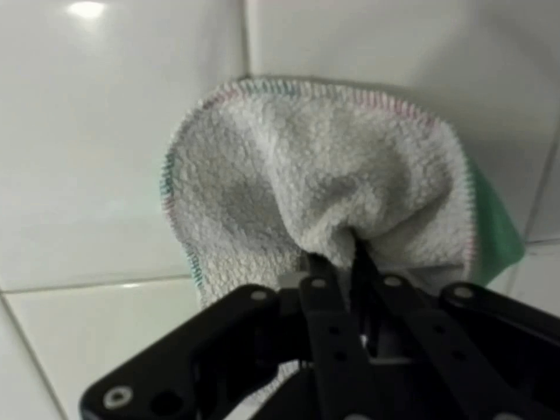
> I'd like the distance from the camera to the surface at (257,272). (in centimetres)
17 cm
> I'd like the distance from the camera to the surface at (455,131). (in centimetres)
16 cm
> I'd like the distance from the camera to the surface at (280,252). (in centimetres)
16 cm
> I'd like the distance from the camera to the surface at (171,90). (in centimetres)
14 cm
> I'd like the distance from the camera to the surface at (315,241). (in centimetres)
14 cm
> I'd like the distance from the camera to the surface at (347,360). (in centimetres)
9 cm
